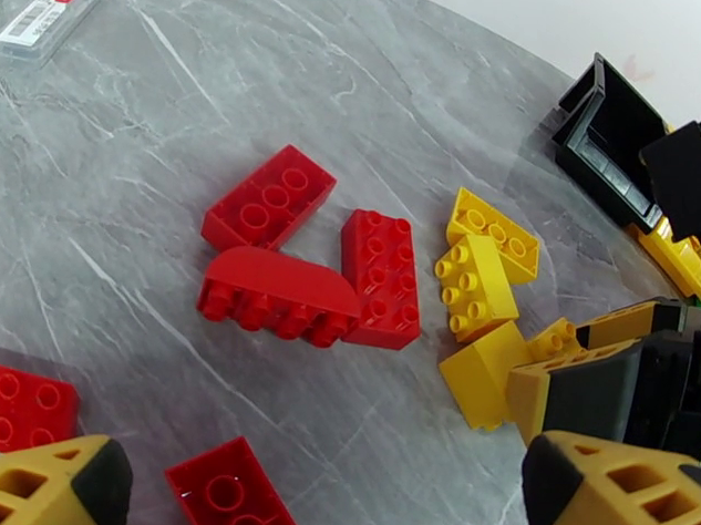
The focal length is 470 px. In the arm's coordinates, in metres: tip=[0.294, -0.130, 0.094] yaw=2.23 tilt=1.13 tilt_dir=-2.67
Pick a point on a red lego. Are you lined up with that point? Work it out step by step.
Red lego: at (241, 523)
Spot straight below the gripper: (263, 484)
Offset right in the picture ≈ -0.006 m
Offset up in the picture ≈ -0.014 m
Picture right, in the arm's axes = (cos(yaw), sin(yaw)) = (cos(2.23), sin(2.23)) = (-0.612, 0.790)
Picture up, in the arm's axes = (-sin(yaw), cos(yaw)) = (-0.790, -0.612)
Move = offset right × picture right + offset up × picture up = -0.006 × (-0.612, 0.790) + (-0.014) × (-0.790, -0.612) = (0.015, 0.004) m
New position = tip + move = (0.294, -0.130) + (0.015, 0.004) = (0.309, -0.126) m
Distance to move = √(0.015² + 0.004²) = 0.016 m
Lined up (within 0.02 m)? 0.016 < 0.02, so yes
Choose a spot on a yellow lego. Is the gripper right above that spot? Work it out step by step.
Yellow lego: at (473, 216)
Spot straight below the gripper: (263, 484)
Offset right in the picture ≈ 0.116 m
Offset up in the picture ≈ 0.149 m
Picture right, in the arm's axes = (cos(yaw), sin(yaw)) = (cos(2.23), sin(2.23)) = (-0.612, 0.790)
Picture up, in the arm's axes = (-sin(yaw), cos(yaw)) = (-0.790, -0.612)
Move = offset right × picture right + offset up × picture up = 0.116 × (-0.612, 0.790) + 0.149 × (-0.790, -0.612) = (-0.189, 0.000) m
New position = tip + move = (0.294, -0.130) + (-0.189, 0.000) = (0.105, -0.130) m
Distance to move = √((-0.189)² + 0.000²) = 0.189 m
Lined up (within 0.02 m)? 0.189 ≥ 0.02, so no
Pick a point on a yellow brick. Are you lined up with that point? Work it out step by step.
Yellow brick: at (475, 372)
Spot straight below the gripper: (263, 484)
Offset right in the picture ≈ 0.097 m
Offset up in the picture ≈ 0.052 m
Picture right, in the arm's axes = (cos(yaw), sin(yaw)) = (cos(2.23), sin(2.23)) = (-0.612, 0.790)
Picture up, in the arm's axes = (-sin(yaw), cos(yaw)) = (-0.790, -0.612)
Move = offset right × picture right + offset up × picture up = 0.097 × (-0.612, 0.790) + 0.052 × (-0.790, -0.612) = (-0.100, 0.045) m
New position = tip + move = (0.294, -0.130) + (-0.100, 0.045) = (0.194, -0.085) m
Distance to move = √((-0.100)² + 0.045²) = 0.110 m
Lined up (within 0.02 m)? 0.110 ≥ 0.02, so no
